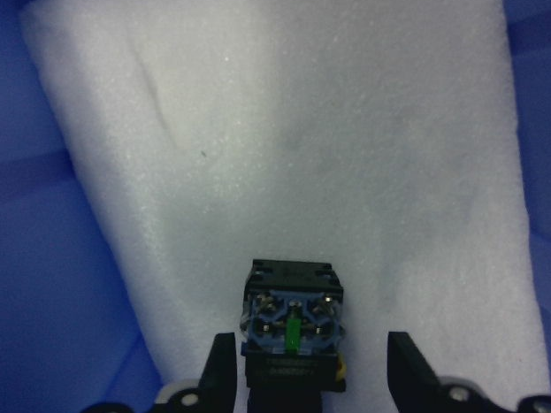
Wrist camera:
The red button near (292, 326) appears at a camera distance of 15.3 centimetres.
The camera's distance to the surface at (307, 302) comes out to 15.3 centimetres.
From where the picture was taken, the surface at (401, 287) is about 17.6 centimetres away.
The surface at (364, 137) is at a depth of 16.6 centimetres.
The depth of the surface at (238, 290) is 18.0 centimetres.
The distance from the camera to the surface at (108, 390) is 15.7 centimetres.
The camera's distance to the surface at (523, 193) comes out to 16.8 centimetres.
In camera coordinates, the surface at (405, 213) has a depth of 16.9 centimetres.
